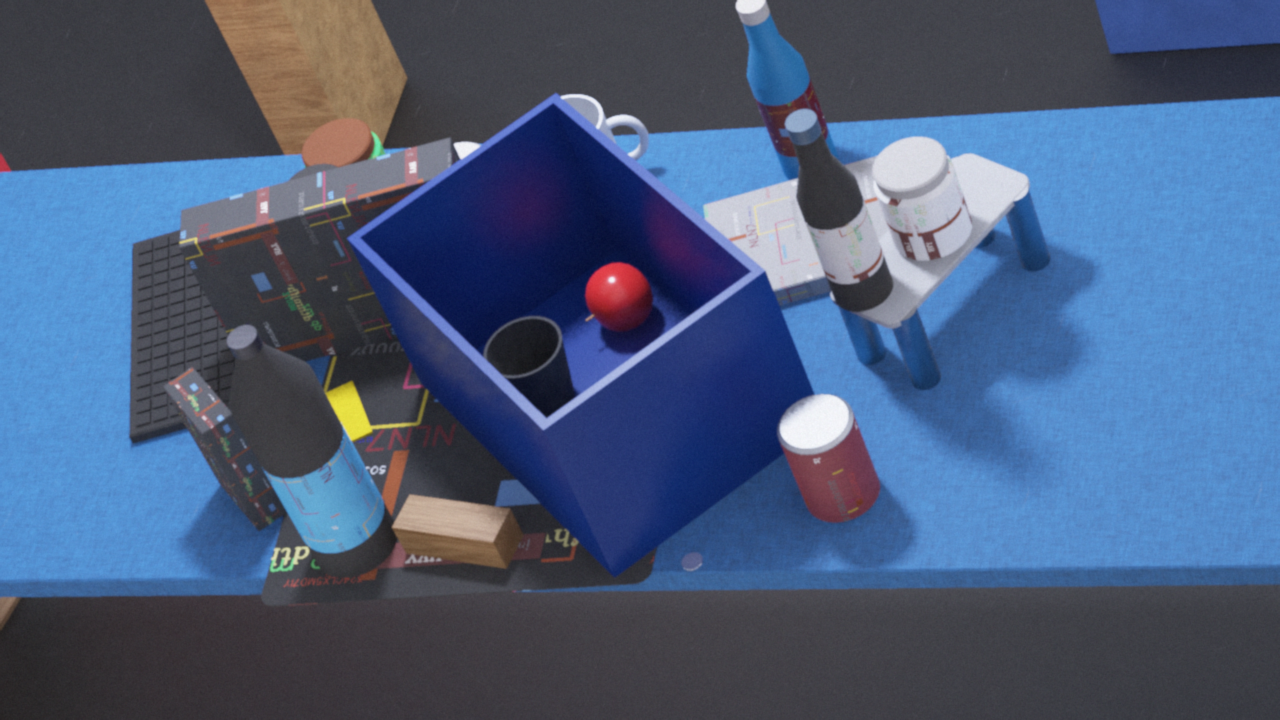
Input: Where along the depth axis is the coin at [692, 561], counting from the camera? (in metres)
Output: 3.50 metres.
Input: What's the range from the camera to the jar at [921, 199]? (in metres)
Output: 3.47 metres.
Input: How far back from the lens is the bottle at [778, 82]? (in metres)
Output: 3.71 metres.
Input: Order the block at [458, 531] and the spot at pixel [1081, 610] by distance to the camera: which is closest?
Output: The block at [458, 531].
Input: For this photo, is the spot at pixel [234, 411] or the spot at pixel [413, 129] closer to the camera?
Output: The spot at pixel [234, 411].
